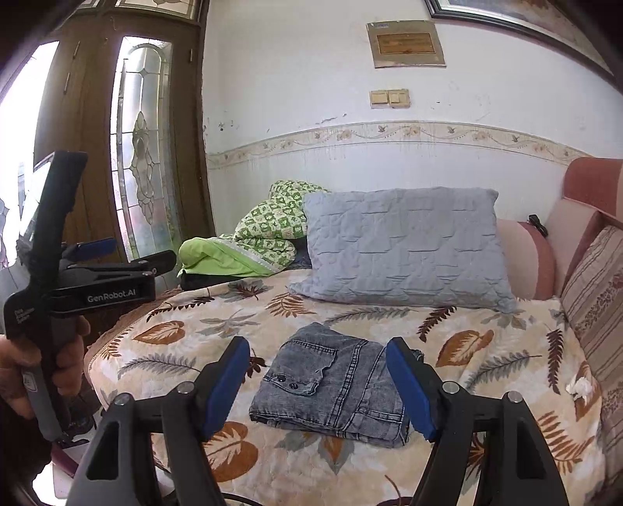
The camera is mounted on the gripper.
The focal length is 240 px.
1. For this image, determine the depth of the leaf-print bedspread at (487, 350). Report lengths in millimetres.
392 millimeters
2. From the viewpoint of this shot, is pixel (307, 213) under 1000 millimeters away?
yes
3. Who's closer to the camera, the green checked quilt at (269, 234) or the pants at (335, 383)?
the pants
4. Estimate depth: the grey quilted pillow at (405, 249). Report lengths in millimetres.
613 millimeters
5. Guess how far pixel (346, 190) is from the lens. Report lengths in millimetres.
1018 millimeters
